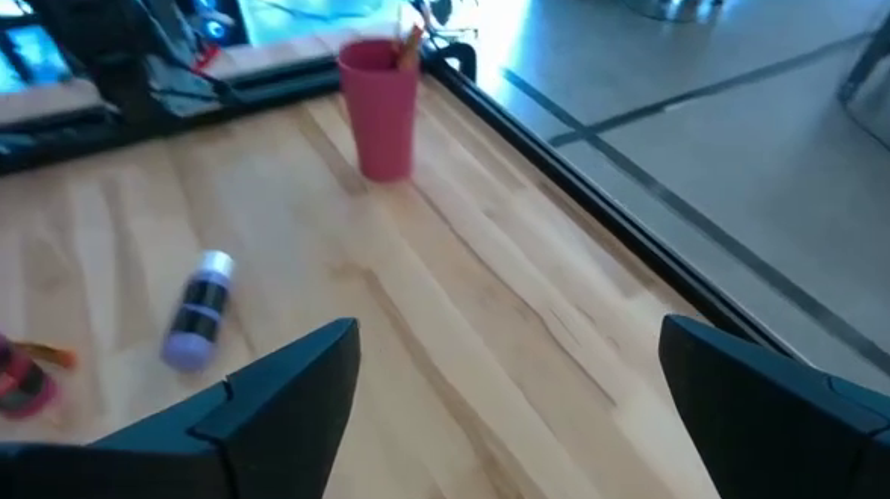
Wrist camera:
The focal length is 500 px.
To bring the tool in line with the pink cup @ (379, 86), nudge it left.
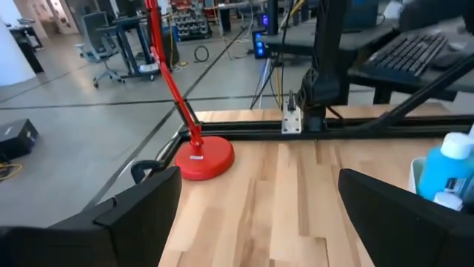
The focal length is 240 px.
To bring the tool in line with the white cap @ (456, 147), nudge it right.
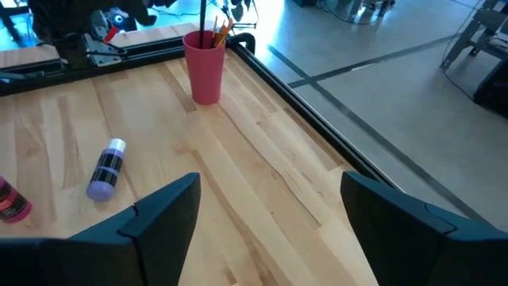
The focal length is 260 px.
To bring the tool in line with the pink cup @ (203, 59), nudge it left.
